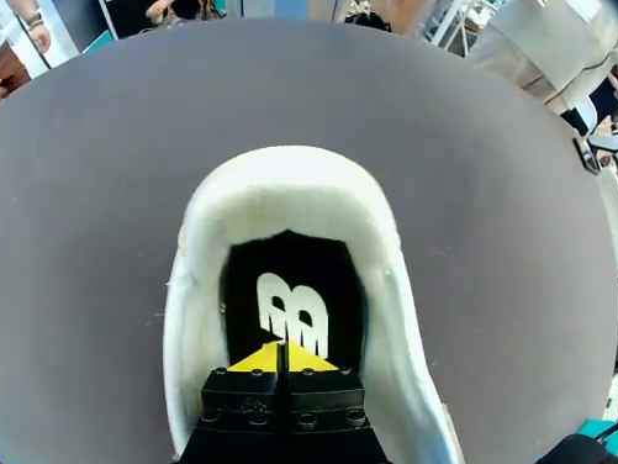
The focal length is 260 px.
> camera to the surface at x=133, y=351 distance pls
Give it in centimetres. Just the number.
13.1
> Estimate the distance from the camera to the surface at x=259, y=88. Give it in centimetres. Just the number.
20.7
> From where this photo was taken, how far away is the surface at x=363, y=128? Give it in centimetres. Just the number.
20.7
